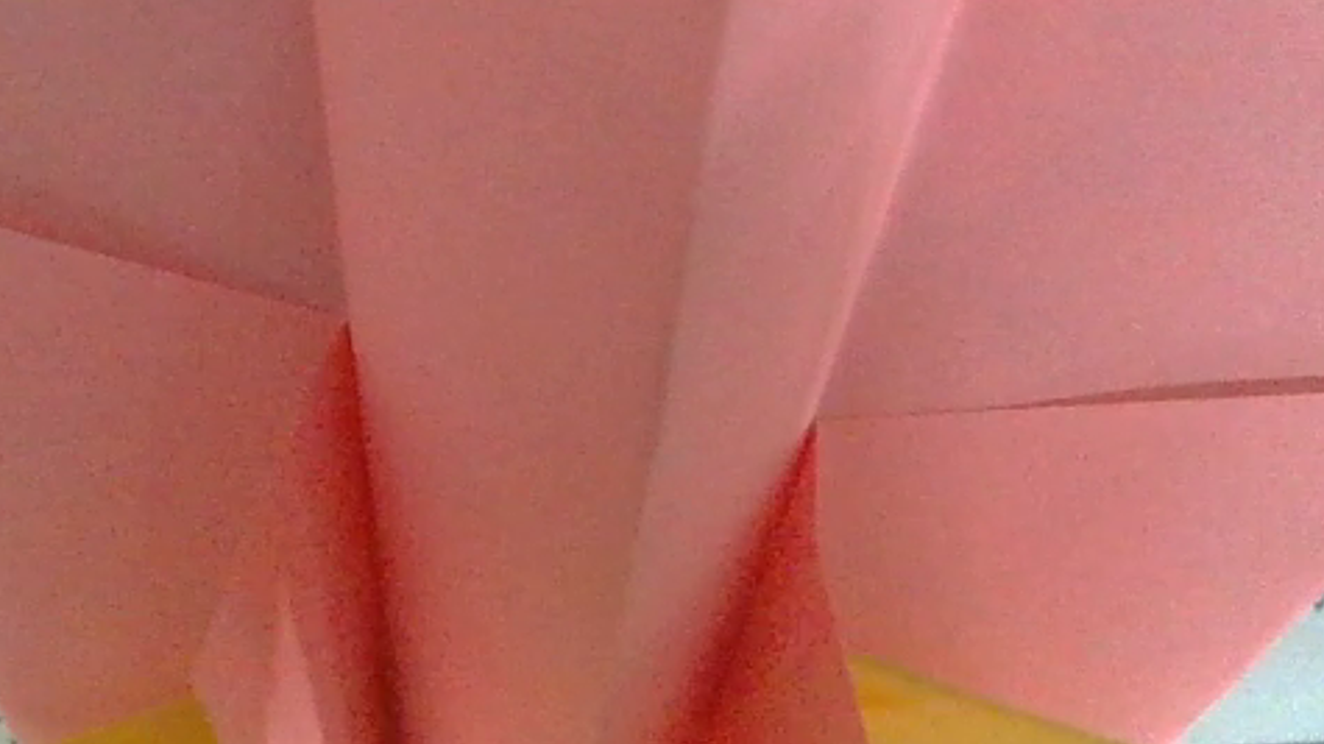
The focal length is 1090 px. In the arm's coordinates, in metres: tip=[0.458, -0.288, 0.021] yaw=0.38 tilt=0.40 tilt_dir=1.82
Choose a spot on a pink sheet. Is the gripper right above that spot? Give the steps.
Pink sheet: at (879, 34)
Spot straight below the gripper: (560, 697)
Error right in the image ≈ 0.022 m
Error up in the image ≈ 0.053 m
Image right, in the arm's axes = (cos(yaw), sin(yaw)) = (cos(0.38), sin(0.38)) = (0.929, 0.371)
Image up, in the arm's axes = (-sin(yaw), cos(yaw)) = (-0.371, 0.929)
Move = error right * image right + error up * image up = 0.022 * (0.929, 0.371) + 0.053 * (-0.371, 0.929) = (0.001, 0.057) m
New position = tip + move = (0.458, -0.288) + (0.001, 0.057) = (0.459, -0.231) m
Distance to move = sqrt(0.001^2 + 0.057^2) = 0.057 m
Lined up (within 0.02 m)? 0.057 >= 0.02, so no
